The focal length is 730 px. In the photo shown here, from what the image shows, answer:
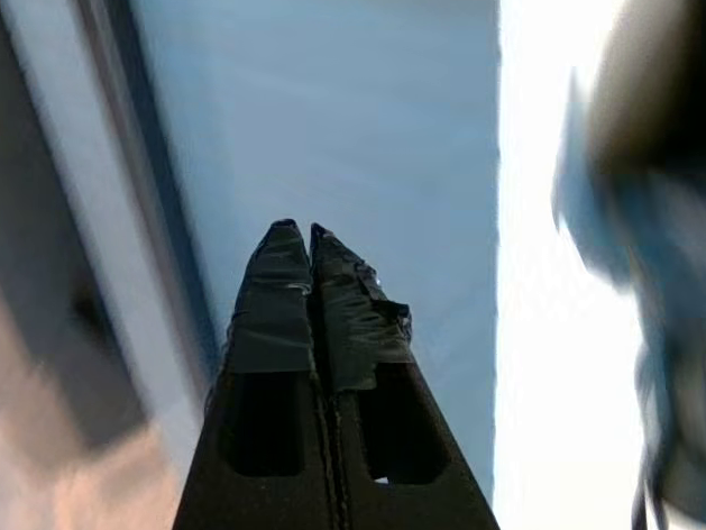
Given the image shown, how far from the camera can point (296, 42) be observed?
0.189 m

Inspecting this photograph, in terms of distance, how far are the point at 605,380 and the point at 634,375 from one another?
1.6 centimetres

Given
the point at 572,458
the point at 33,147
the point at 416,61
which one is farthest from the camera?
the point at 33,147

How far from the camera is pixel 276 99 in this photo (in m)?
0.207

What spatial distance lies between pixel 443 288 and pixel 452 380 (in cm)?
3.1

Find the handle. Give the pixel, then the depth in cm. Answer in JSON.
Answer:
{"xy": [128, 111], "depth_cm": 26.3}

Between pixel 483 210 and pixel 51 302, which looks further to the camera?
pixel 51 302

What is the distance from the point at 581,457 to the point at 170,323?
182 millimetres

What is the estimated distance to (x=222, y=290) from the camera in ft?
0.998

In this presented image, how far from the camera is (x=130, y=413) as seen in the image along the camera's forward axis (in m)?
0.657

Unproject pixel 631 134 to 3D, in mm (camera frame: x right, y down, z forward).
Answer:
(64, -30, 183)

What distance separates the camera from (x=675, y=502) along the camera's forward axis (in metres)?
0.290

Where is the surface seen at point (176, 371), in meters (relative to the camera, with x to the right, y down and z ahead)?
(-0.090, 0.054, 0.355)

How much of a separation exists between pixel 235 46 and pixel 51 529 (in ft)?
1.911

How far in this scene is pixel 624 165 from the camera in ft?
0.610

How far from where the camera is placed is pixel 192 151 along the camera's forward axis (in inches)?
10.27

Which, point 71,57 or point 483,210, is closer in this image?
point 483,210

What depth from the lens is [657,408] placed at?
26.4cm
